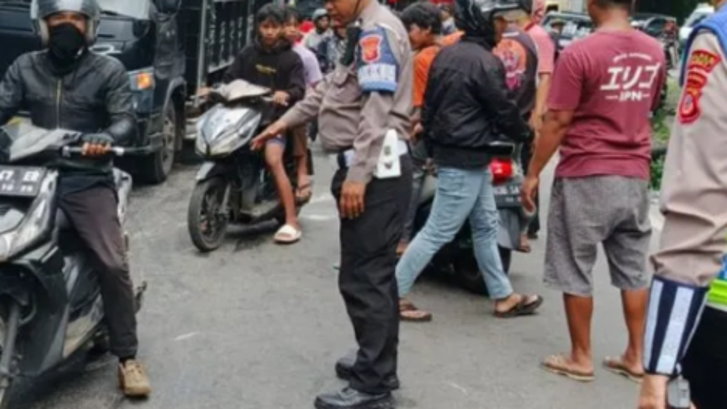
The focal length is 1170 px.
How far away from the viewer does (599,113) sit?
534 centimetres

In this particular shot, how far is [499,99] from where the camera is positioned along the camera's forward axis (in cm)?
609

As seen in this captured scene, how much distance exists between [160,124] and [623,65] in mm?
6103

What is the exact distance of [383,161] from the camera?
484cm

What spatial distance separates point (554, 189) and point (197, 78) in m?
7.03

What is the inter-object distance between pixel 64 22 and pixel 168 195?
5444mm

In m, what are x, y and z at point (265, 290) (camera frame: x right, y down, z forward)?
(-0.58, 0.51, 7.01)

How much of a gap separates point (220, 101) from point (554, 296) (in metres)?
2.69

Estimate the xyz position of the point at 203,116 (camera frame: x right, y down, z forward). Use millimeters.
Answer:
(-1100, -604, 8122)

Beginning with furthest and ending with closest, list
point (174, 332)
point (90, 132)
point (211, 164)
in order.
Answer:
point (211, 164)
point (174, 332)
point (90, 132)

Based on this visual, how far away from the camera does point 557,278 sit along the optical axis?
5468 mm

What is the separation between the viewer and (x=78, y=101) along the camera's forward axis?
491cm

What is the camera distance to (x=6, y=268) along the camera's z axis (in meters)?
4.45

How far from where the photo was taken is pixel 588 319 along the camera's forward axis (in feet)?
18.3

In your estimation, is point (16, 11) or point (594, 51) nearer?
point (594, 51)

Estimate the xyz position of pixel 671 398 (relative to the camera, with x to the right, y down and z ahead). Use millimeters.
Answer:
(627, 396, 2359)

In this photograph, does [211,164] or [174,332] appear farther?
[211,164]

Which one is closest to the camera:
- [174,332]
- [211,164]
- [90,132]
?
[90,132]

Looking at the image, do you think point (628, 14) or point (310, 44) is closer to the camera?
point (628, 14)

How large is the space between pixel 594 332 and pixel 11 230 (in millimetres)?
3353

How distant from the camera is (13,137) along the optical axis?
4.67m

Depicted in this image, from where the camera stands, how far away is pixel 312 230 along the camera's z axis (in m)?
8.93

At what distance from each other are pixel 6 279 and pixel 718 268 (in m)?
2.99
